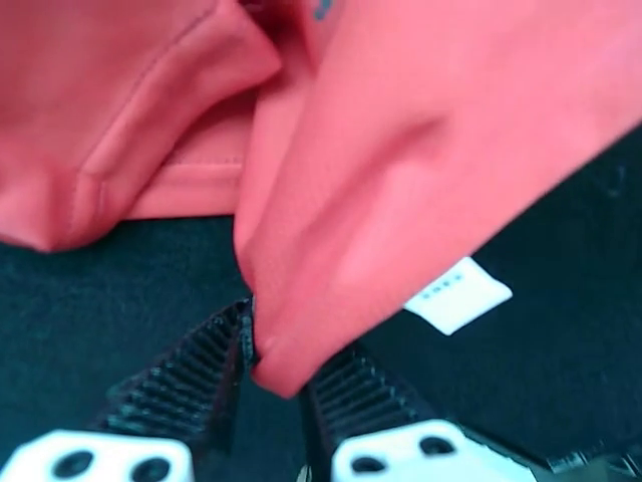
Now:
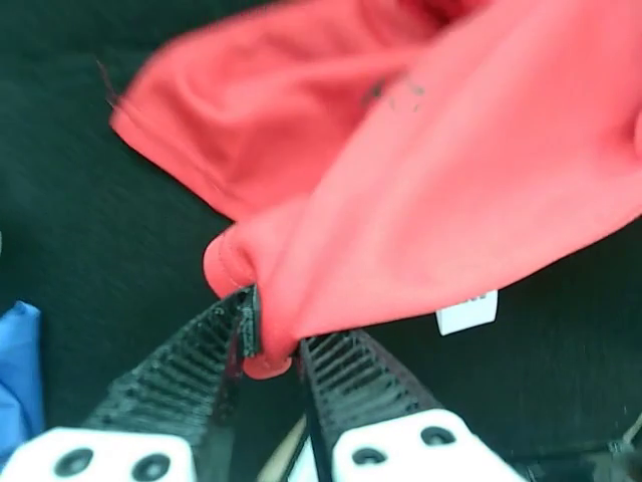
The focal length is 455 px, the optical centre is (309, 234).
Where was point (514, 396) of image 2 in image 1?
[575, 336]
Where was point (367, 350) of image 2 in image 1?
on the gripper
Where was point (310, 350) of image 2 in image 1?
on the gripper
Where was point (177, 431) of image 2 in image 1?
on the gripper
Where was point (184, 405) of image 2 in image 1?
on the gripper
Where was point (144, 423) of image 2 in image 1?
on the gripper
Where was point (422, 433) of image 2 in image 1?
on the gripper
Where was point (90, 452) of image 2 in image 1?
on the gripper
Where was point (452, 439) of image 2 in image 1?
on the gripper
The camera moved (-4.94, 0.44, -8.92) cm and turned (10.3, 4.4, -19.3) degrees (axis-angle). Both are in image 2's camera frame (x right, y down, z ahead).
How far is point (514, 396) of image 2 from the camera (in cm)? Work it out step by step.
Match in image 1: (575, 336)
Lens distortion: small
With the camera's turn undone = (575, 336) rotated by (-10.3, -4.4, 19.3) degrees = (485, 501)
Parallax in y = 501 - 396 = 105 px
Pixels from centre = 501 - 234 = 267 px
Depth = (focal length * move down - pixels from centre * move ahead) / parallax = (455 * 0.44 - 267 * (-8.92)) / 105 = (200.2 - (-2381.64)) / 105 = 2581.84 / 105 = 24.6 cm
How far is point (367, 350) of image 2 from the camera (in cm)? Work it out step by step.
Match in image 1: it moves with the camera, so can't triangulate
Depth by eye: about 10.3 cm
